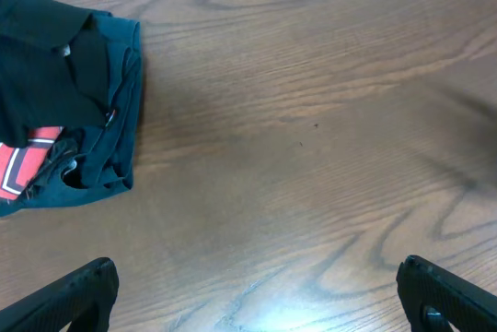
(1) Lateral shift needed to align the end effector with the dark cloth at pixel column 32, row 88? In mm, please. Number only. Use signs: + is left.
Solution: 224
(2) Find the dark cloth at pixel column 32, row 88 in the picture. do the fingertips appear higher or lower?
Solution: lower
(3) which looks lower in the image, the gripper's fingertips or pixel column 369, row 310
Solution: pixel column 369, row 310
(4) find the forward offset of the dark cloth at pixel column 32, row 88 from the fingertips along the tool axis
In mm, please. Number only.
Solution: 226
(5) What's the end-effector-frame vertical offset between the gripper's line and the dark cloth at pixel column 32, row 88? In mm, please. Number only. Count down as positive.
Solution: -13
